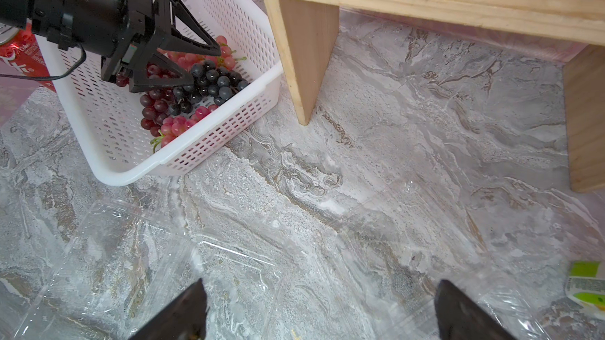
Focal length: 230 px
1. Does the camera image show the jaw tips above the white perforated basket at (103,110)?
No.
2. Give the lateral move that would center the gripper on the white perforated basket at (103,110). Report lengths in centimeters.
Relative to the jaws, the side-to-side position of the white perforated basket at (103,110) is 30.0 cm to the left.
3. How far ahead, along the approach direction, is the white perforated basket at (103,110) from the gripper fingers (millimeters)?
The fingertips would come level with the white perforated basket at (103,110) after a forward move of 255 mm.
